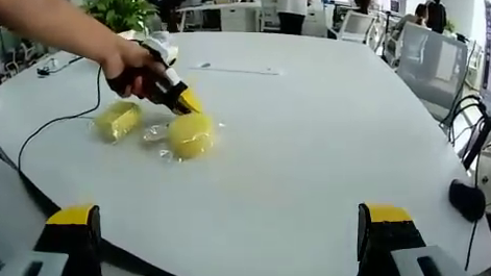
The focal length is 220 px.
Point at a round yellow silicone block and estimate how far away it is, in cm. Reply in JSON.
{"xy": [191, 130], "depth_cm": 35.5}
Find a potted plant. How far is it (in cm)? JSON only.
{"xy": [121, 11], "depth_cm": 75.9}
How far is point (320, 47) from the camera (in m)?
0.887
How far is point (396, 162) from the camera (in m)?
0.288
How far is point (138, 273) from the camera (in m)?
0.179
